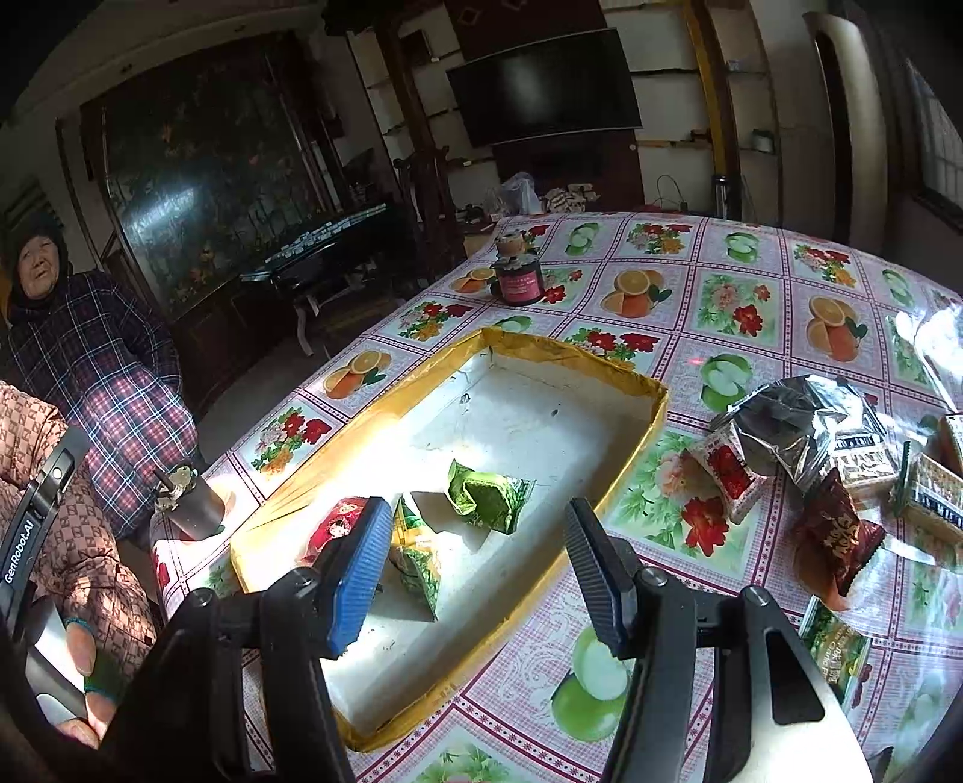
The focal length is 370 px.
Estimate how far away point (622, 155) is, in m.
1.778
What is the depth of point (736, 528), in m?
0.179
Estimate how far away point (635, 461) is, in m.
0.211
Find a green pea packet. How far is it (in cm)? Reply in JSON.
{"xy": [486, 499], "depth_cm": 22.6}
